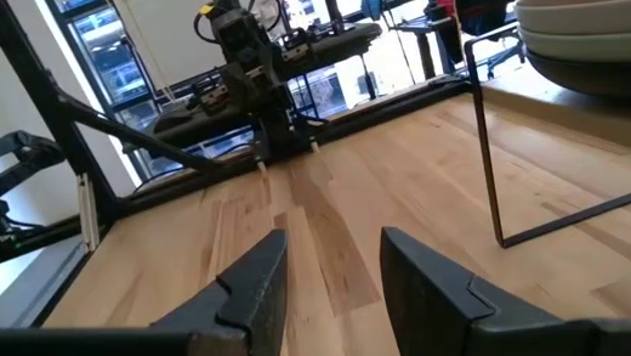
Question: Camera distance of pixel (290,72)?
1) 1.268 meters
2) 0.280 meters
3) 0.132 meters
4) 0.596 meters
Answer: 4

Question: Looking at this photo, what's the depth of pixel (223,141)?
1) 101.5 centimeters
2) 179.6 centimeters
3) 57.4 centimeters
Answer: 1

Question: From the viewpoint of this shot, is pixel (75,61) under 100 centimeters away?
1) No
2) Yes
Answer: 1

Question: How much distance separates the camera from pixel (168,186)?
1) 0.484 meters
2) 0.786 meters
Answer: 2

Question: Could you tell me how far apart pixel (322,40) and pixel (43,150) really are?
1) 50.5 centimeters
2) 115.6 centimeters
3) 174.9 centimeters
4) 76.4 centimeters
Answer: 4

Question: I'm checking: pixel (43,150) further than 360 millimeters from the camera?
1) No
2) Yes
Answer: 2

